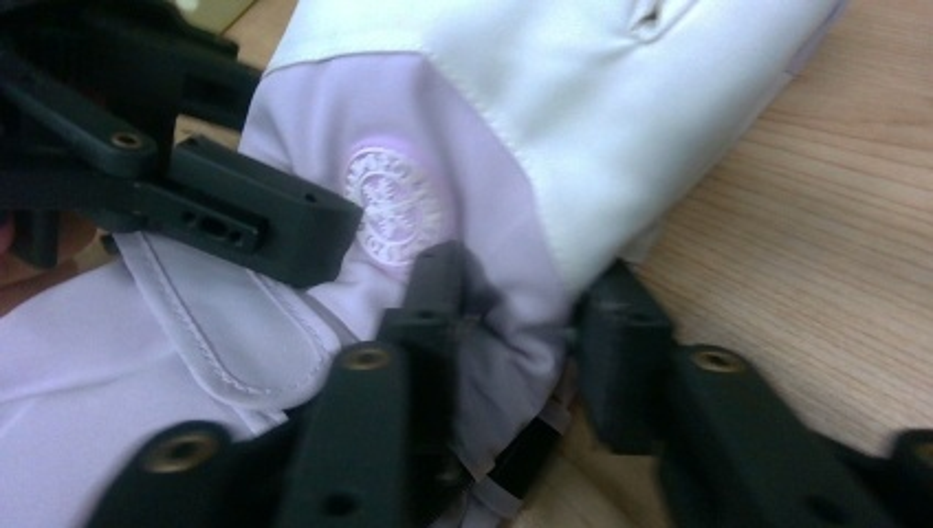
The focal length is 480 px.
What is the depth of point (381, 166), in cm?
9.4
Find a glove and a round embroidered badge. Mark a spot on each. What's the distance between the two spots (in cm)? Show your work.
Glove: pixel (516, 124), depth ≈ 8.8 cm
Round embroidered badge: pixel (386, 181), depth ≈ 9.5 cm
Offset across the image ≈ 2.7 cm
Depth offset = 9.5 − 8.8 = 0.7 cm
Distance = √(offset across the image² + depth offset²) = √(2.7² + 0.7²) = 2.8 cm
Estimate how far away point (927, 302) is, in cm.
10.1
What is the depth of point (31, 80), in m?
0.093
